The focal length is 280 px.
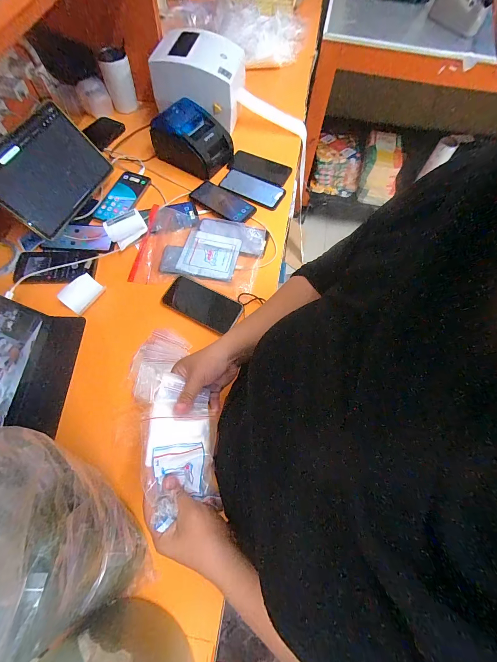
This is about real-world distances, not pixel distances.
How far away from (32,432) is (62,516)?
98 millimetres

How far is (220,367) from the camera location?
407 mm

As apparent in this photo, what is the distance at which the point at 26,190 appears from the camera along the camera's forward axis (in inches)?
22.79

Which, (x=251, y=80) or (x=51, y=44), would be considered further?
(x=251, y=80)

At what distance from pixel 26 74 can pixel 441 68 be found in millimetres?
1341

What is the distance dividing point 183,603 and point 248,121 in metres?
1.068

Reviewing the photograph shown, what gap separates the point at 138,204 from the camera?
0.689m

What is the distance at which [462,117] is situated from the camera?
5.191 feet

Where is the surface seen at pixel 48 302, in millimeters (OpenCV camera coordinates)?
(-446, -64, 615)

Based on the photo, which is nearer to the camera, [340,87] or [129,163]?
[129,163]

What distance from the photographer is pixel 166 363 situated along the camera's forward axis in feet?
1.780

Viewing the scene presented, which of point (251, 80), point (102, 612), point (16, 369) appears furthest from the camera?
point (251, 80)

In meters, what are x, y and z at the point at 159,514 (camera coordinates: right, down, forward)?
(-0.099, 0.203, 0.313)

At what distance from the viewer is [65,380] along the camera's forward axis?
0.568m

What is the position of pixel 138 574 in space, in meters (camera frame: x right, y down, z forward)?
(-0.163, 0.359, 0.417)

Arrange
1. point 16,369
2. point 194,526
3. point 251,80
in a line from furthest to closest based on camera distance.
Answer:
1. point 251,80
2. point 16,369
3. point 194,526

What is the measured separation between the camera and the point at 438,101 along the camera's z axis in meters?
1.523

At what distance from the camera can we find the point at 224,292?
0.610m

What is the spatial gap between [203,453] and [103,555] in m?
0.190

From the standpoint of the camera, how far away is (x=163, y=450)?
1.116 feet

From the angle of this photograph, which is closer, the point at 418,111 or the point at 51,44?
the point at 51,44

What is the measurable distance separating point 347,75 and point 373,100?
28.2 cm

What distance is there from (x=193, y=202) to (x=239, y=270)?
0.759ft
